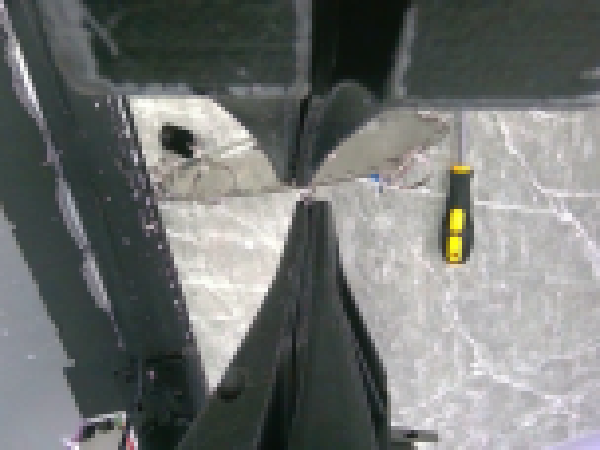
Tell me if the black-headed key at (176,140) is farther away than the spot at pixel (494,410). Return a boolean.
False

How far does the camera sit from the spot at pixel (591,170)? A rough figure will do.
~0.46 m

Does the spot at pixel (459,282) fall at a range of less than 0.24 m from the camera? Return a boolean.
False

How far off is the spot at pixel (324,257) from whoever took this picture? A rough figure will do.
~0.14 m

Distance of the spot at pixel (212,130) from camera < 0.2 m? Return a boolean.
False

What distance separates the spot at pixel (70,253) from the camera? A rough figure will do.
~0.34 m

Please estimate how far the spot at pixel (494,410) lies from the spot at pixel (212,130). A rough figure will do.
~0.52 m

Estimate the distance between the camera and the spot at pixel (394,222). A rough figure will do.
~0.42 m

